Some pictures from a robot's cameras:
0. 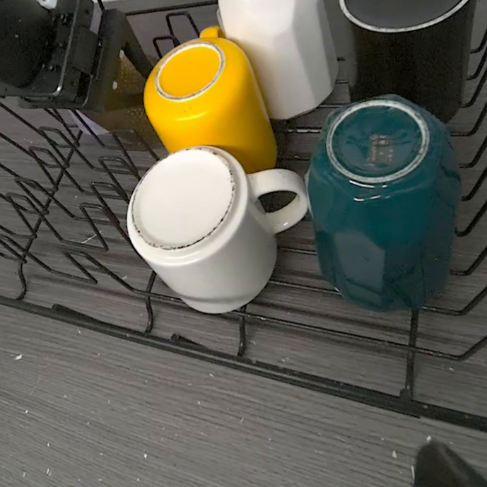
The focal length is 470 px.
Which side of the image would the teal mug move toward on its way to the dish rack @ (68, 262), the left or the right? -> left
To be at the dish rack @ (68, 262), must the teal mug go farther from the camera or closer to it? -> farther
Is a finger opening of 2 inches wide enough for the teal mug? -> Nope.
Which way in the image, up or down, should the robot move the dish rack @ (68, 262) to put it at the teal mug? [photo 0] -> up
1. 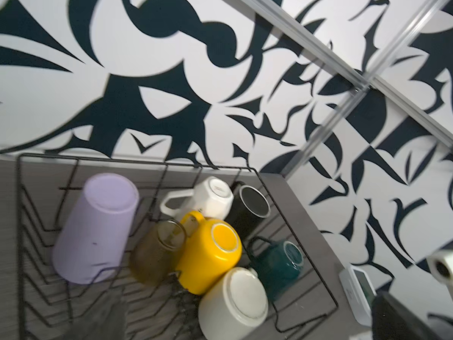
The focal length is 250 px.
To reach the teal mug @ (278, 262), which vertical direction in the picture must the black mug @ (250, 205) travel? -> down
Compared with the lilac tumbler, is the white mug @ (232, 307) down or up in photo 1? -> down
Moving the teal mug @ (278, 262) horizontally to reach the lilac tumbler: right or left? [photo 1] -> left
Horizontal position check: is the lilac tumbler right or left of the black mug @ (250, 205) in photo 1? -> left
